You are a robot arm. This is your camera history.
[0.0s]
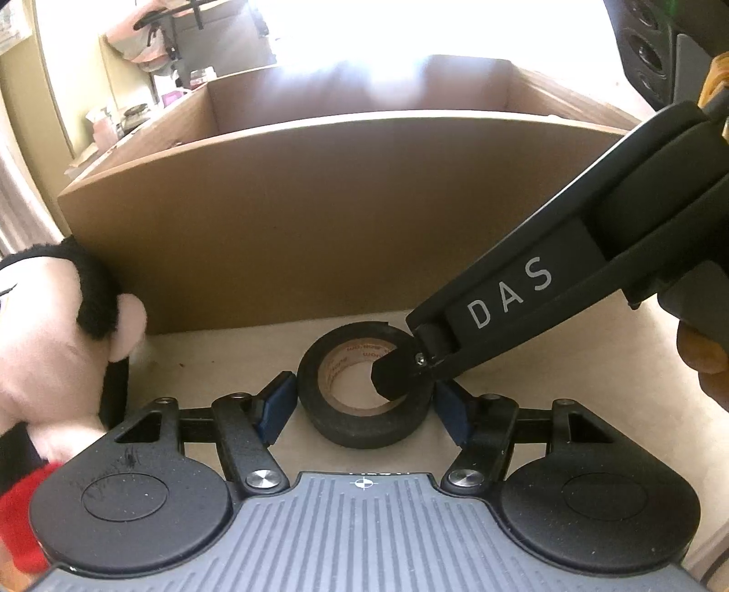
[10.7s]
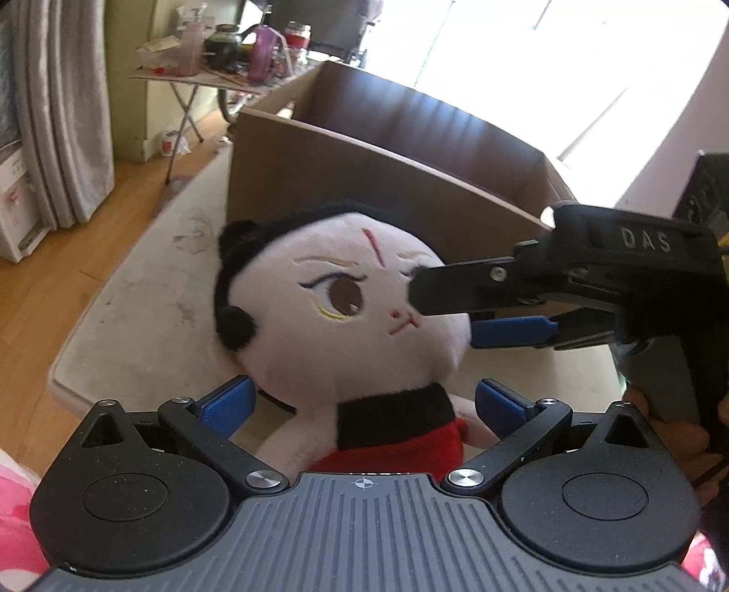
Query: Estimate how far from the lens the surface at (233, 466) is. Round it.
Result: 6cm
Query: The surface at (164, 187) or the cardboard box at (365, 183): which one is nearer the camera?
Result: the cardboard box at (365, 183)
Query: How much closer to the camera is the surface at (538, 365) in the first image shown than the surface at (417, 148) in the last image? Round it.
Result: 31cm
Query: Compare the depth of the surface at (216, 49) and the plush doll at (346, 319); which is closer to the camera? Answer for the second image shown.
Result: the plush doll at (346, 319)
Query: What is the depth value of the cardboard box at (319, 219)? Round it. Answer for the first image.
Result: 16cm
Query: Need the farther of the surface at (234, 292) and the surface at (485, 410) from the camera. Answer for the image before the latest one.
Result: the surface at (234, 292)
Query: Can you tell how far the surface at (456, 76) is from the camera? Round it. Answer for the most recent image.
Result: 183cm
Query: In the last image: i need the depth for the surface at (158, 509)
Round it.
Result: 4cm
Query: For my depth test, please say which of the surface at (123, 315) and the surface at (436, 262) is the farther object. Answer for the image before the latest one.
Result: the surface at (436, 262)
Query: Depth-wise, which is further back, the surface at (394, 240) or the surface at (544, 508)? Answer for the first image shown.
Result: the surface at (394, 240)
